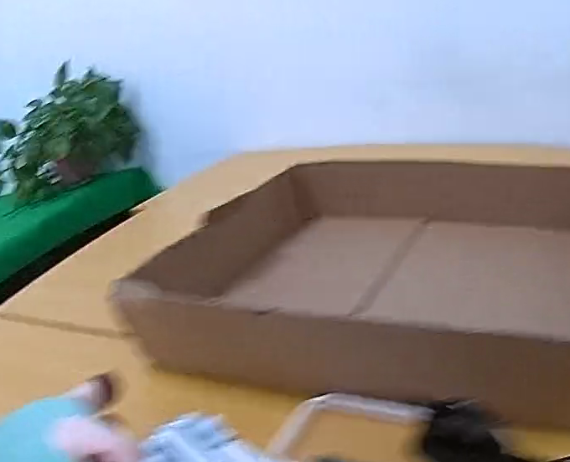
camera-to-pixel [568, 1] distance: 0.859 metres
3D dist pixel [548, 387] to pixel [510, 99]: 0.891 metres
pixel [417, 5] depth value: 1.014 metres
farther from viewpoint pixel [548, 387] vs pixel [103, 331]: pixel [103, 331]
range to pixel [510, 99]: 0.995 metres
farther object (pixel [313, 427] | pixel [349, 184]): pixel [349, 184]
